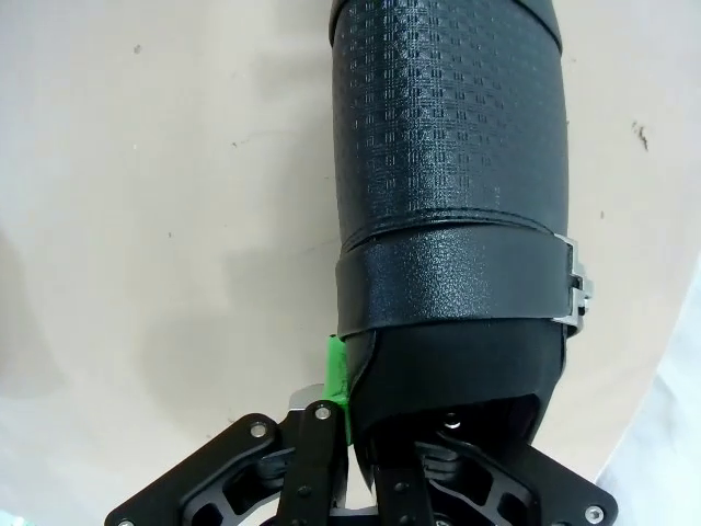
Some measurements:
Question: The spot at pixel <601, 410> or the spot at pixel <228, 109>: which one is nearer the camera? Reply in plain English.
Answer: Depth-wise, of the spot at pixel <601, 410> and the spot at pixel <228, 109>, the nearer is the spot at pixel <228, 109>.

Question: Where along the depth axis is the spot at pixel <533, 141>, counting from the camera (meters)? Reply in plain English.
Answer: From the viewpoint of this photo, the spot at pixel <533, 141> is 0.095m away.

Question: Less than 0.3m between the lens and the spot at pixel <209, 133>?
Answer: yes

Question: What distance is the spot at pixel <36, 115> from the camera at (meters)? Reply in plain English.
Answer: The distance from the camera to the spot at pixel <36, 115> is 0.138m.

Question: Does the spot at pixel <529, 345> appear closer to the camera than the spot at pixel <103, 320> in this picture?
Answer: yes

